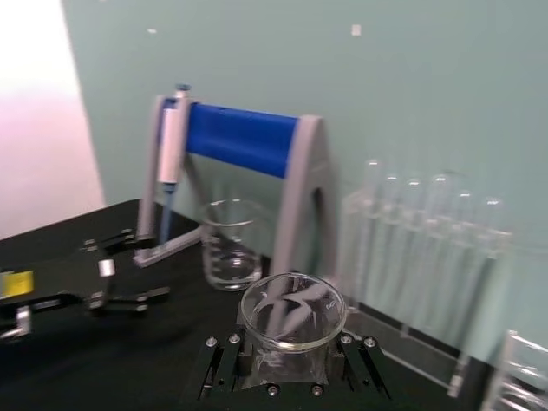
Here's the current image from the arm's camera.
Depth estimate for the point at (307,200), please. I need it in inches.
It's roughly 15.1 inches from the lens.
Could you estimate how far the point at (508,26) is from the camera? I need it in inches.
I'd estimate 11.7 inches.
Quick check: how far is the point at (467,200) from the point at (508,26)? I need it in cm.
Best guess: 16.4 centimeters.
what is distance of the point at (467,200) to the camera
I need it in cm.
Around 36.0 centimeters.
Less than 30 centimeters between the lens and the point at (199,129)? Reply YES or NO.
NO.
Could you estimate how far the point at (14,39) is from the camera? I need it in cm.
79.8 centimeters or so.
